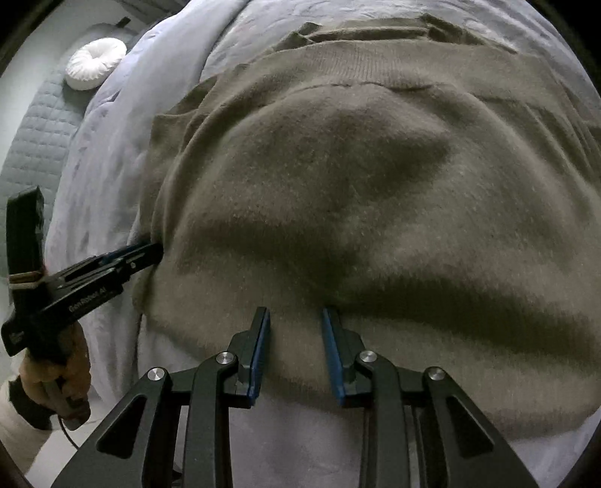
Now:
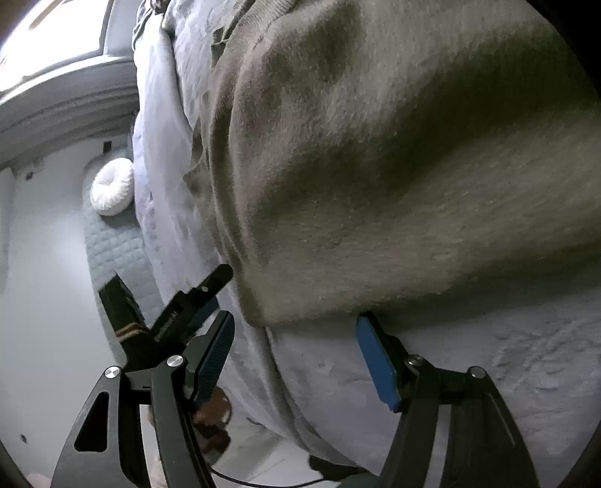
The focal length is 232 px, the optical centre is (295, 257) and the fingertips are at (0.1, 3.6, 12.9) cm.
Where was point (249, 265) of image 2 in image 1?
[165, 260]
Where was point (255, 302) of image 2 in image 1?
[150, 293]
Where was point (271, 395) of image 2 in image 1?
[121, 377]
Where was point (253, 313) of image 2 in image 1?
[141, 300]
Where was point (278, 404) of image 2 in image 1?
[124, 387]
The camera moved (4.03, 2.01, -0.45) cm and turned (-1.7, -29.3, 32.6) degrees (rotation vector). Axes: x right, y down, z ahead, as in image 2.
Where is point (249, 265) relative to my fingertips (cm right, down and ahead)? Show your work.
Match in image 1: (165, 260)
Lens distortion: too large to triangulate
Depth ≈ 20.7 cm
Right of the camera = (x - centre x) · depth / focal length = (249 - 295) · 20.7 / 232 = -4.1 cm
Down from the camera = (y - centre y) · depth / focal length = (265 - 257) · 20.7 / 232 = 0.7 cm
From the fingertips = (right, down, depth) - fingertips = (-4.1, 0.7, 20.7) - (0.1, 3.6, 12.9) = (-4.2, -2.9, 7.8) cm
Would the fingertips close on that exact spot? no
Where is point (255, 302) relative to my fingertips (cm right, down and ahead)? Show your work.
Match in image 1: (150, 293)
Lens distortion: too large to triangulate
Depth ≈ 21.4 cm
Right of the camera ≈ -3.8 cm
Down from the camera ≈ 4.3 cm
From the fingertips = (right, down, depth) - fingertips = (-3.8, 4.3, 21.4) - (0.1, 3.6, 12.9) = (-3.9, 0.7, 8.5) cm
Would the fingertips close on that exact spot? no
